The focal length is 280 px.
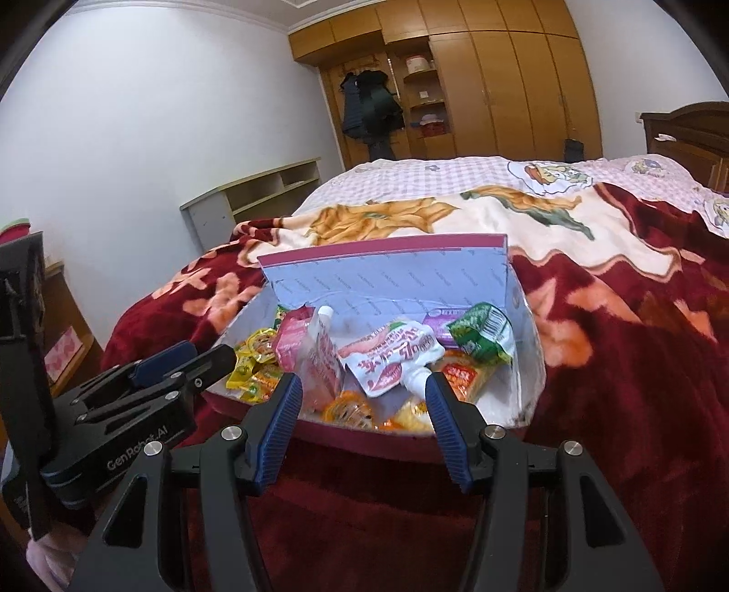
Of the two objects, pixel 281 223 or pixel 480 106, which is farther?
pixel 480 106

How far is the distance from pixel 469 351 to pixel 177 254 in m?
1.680

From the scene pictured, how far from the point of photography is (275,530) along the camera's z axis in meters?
0.130

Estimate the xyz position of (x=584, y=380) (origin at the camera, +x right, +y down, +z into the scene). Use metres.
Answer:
(0.164, 0.055, 0.157)

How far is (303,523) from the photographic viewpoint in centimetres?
13.3

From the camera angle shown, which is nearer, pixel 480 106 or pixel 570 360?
pixel 570 360

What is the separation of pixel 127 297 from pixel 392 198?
53.65 inches

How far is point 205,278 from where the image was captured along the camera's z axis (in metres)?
0.465

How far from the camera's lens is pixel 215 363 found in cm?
14.6

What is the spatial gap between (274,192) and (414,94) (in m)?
2.148

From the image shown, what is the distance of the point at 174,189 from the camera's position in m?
1.283

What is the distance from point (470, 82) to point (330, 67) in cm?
182.0

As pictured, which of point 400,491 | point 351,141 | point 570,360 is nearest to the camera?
point 400,491

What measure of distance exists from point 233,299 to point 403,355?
0.330 metres

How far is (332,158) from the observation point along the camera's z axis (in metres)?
3.038

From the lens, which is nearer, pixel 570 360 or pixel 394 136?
pixel 570 360

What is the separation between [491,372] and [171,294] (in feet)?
1.626

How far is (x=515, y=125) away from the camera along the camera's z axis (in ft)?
6.473

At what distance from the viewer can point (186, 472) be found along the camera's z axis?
0.059 metres

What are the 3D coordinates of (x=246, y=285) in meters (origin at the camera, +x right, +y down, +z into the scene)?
(-0.211, -0.037, 0.468)

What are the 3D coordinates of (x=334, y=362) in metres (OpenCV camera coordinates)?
(-0.025, 0.046, 0.225)

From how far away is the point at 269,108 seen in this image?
195.7 centimetres

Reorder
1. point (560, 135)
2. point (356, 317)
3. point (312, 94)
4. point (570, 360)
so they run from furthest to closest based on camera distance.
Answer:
point (312, 94) → point (560, 135) → point (356, 317) → point (570, 360)
